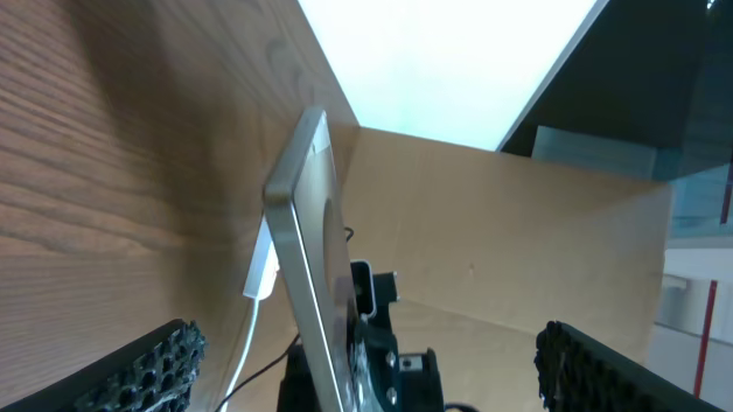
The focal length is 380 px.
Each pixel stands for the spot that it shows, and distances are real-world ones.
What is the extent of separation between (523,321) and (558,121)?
0.479m

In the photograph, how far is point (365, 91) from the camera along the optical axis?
0.785m

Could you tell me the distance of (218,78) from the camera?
15.48 inches

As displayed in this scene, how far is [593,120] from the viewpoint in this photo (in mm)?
876

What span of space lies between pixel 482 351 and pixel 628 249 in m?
0.404

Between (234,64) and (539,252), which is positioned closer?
(234,64)

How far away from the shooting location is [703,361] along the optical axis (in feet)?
7.636

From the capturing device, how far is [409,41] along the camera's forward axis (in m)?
0.556

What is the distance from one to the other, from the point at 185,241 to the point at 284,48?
0.287 metres

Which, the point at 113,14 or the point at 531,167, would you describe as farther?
the point at 531,167

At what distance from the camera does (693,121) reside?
32.05 inches

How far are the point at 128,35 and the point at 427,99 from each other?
0.556m

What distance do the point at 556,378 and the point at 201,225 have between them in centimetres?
40.5

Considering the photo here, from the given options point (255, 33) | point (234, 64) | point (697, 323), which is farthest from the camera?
point (697, 323)

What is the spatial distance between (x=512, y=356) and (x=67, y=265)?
0.851 metres

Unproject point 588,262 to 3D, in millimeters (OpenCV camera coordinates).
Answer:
(508, 128, 852)

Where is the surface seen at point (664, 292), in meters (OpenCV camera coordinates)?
(2.150, 0.623, 2.669)

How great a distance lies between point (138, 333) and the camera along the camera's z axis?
1.180 ft

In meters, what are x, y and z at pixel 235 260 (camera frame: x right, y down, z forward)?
(-0.179, 0.075, 0.519)

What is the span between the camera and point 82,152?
0.262 metres

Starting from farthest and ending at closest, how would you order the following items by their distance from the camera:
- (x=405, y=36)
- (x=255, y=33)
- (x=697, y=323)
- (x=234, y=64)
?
(x=697, y=323), (x=405, y=36), (x=255, y=33), (x=234, y=64)

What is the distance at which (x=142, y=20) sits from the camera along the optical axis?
0.285 metres
